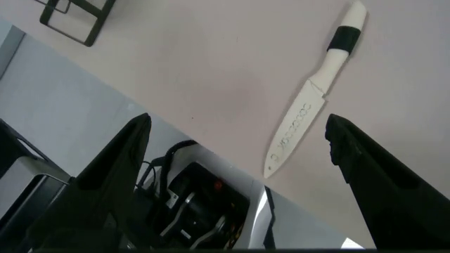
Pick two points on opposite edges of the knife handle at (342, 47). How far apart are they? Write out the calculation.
Actual span ≈ 2.2 cm
Opposite edges: (331, 42), (350, 52)
Apparent span = √((350 - 331)² + (52 - 42)²) = 21 px
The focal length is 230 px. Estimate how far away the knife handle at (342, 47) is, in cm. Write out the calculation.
Distance from the camera = focal length · actual span / apparent span = 230 · 2.2 / 21 = 24.1 cm
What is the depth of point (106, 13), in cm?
34.8
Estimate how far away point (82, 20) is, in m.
0.36
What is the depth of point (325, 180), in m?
0.24
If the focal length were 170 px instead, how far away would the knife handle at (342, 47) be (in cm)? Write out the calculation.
Distance from the camera = focal length · actual span / apparent span = 170 · 2.2 / 21 = 17.8 cm
